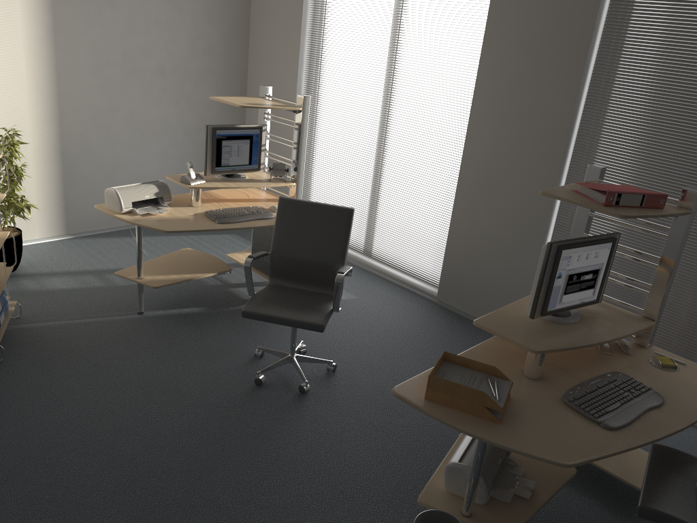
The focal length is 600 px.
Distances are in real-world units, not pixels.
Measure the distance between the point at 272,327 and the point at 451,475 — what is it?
211cm

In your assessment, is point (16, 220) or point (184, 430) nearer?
point (184, 430)

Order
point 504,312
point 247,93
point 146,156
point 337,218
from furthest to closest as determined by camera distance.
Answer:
point 247,93 → point 146,156 → point 337,218 → point 504,312

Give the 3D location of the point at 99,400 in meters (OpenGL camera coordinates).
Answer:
(-1.40, -0.78, -3.38)

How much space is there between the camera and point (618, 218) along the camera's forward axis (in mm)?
3993

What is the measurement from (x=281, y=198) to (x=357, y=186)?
75.3 inches

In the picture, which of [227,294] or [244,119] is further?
[244,119]

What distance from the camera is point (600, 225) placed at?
4.08m

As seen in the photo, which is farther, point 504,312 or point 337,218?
point 337,218

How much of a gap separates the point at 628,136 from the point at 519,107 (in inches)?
30.4

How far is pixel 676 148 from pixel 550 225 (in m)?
0.96

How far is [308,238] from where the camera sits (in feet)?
12.4

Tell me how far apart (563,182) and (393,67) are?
1.76m

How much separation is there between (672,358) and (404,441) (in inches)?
56.6

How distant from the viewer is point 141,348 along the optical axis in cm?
394

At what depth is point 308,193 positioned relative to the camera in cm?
614

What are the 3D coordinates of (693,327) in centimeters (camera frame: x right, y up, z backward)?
(216, -41, -379)

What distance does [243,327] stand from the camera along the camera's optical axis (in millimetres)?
4347

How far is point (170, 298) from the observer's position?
4.64 m

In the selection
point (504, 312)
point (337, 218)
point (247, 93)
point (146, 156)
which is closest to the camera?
point (504, 312)

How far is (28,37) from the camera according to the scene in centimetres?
480

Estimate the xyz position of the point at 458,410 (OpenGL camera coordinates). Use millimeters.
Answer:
(436, -593, -2395)

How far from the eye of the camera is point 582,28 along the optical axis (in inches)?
152
